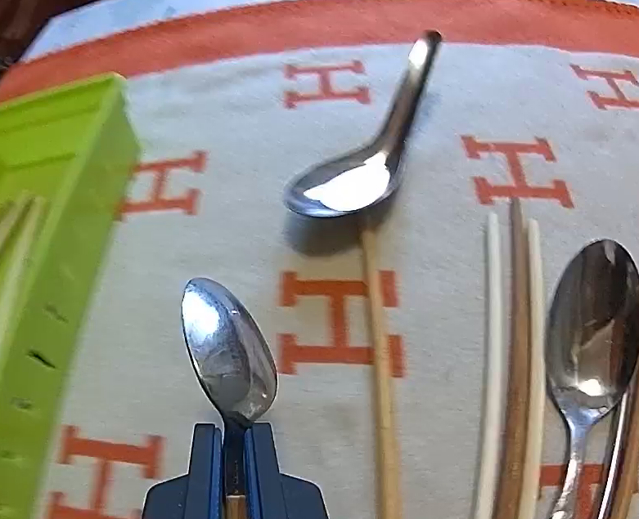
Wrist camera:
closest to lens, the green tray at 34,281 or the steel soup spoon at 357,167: the green tray
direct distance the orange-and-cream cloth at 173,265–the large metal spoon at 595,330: 6.9 inches
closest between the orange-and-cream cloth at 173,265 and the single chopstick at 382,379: the single chopstick
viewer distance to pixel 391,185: 8.5 inches
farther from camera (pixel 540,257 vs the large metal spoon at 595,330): pixel 540,257
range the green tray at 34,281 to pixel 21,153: 6.0 inches
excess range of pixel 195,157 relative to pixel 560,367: 3.8 inches
